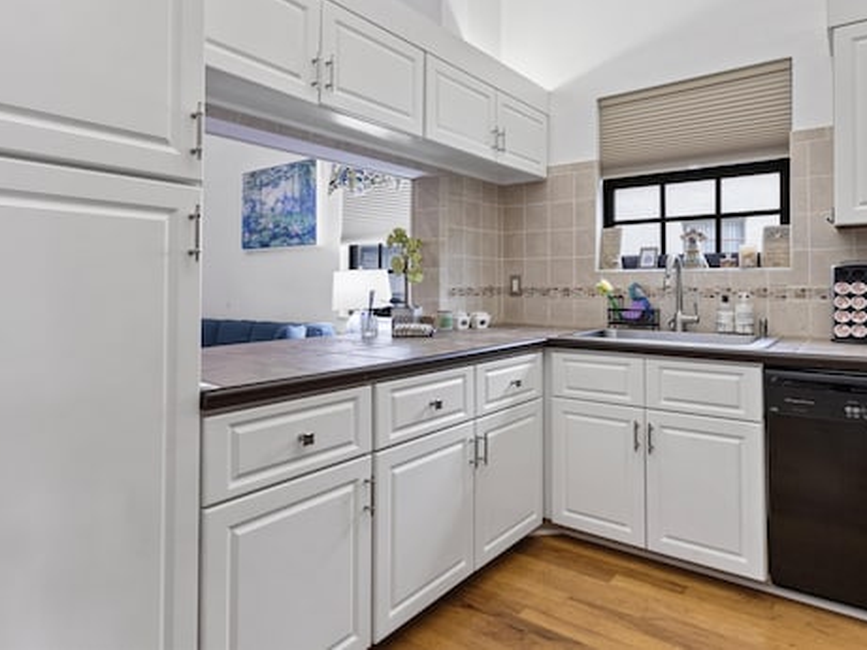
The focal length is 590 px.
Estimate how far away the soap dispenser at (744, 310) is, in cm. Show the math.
Edges: (744, 291), (744, 334)
Real span ≈ 19.5 cm
Span in the image = 334 − 291 = 43 px
Distance = focal length × real span ÷ span in the image = 590 × 19.5 ÷ 43 = 267.6 cm
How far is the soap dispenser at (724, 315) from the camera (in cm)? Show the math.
Edges: (725, 292), (725, 333)
Real span ≈ 18.9 cm
Span in the image = 333 − 292 = 41 px
Distance = focal length × real span ÷ span in the image = 590 × 18.9 ÷ 41 = 272.0 cm
